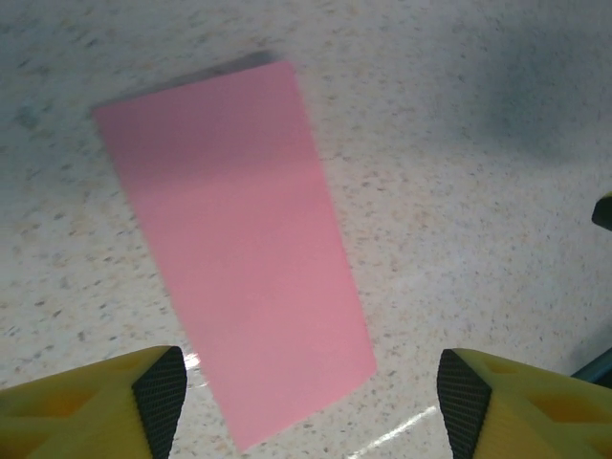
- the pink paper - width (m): 0.099
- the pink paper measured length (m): 0.198
